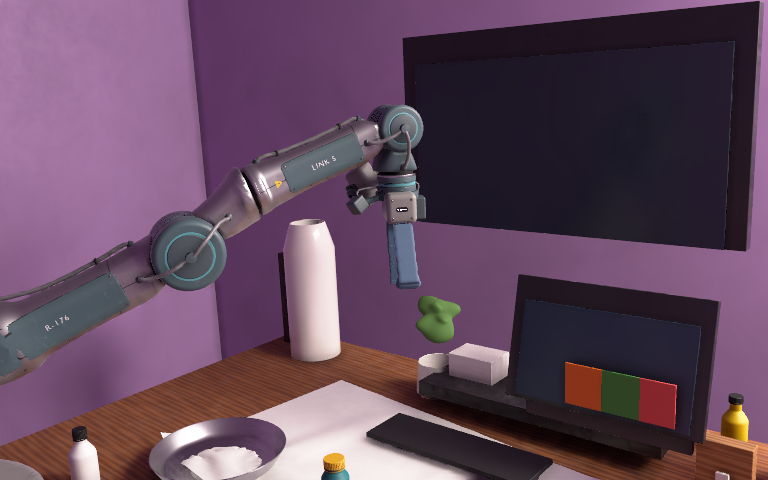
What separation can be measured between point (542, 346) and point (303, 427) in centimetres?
64.6

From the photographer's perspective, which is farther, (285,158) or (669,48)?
(669,48)

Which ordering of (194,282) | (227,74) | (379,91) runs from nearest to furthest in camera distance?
(194,282) < (379,91) < (227,74)

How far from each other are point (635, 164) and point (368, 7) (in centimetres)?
143.2

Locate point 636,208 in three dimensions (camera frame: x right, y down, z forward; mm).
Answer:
(545, -68, 1557)

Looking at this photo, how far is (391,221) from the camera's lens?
44.45 inches

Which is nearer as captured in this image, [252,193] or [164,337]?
[252,193]

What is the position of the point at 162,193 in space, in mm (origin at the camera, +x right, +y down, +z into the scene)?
(-1003, -211, 3267)

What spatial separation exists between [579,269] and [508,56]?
0.881 metres

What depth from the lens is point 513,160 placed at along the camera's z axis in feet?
5.652

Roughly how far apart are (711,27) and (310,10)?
1764mm

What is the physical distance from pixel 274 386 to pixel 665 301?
1133 millimetres

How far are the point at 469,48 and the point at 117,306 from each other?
1086mm

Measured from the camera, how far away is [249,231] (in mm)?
3305

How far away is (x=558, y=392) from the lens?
153.0cm

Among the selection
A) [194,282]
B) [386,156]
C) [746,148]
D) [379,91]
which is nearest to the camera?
[194,282]

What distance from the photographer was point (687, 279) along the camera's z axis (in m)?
2.103

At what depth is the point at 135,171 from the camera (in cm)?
315.1

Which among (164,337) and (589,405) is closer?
(589,405)

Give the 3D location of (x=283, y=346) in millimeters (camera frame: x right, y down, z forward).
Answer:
(-335, 355, 2406)

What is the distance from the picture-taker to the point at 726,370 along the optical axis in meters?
2.081

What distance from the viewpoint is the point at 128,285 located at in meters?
1.020

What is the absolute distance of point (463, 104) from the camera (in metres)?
1.781
